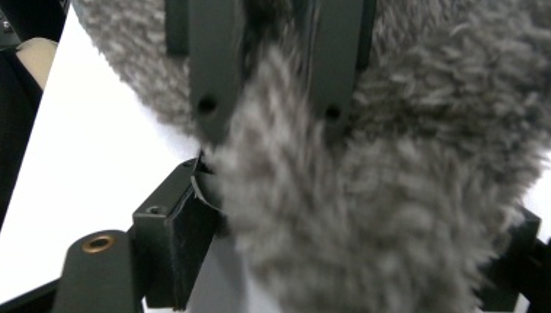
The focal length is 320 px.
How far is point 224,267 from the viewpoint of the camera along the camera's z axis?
0.095m

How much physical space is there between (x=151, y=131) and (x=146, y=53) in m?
0.067

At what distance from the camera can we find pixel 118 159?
0.114 m

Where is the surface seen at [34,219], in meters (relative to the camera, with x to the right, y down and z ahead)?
(-0.078, 0.020, 0.104)

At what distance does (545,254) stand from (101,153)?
0.431 ft

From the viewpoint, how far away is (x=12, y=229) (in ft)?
0.338

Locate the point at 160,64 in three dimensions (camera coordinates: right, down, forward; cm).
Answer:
(-2.0, -1.6, 5.5)

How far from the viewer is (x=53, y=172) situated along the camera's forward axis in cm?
11.2

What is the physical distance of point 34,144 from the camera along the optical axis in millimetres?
118

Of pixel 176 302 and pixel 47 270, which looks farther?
pixel 47 270

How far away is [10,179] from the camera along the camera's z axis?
0.615ft

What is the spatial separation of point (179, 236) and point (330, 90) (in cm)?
4.6

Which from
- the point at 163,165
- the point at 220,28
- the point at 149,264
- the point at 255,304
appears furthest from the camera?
the point at 163,165

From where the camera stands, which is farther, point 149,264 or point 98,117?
point 98,117

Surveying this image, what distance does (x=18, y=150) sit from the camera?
0.647ft

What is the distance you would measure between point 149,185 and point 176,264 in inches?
1.88

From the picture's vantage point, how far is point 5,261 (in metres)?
0.098

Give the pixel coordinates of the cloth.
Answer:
[385, 219]
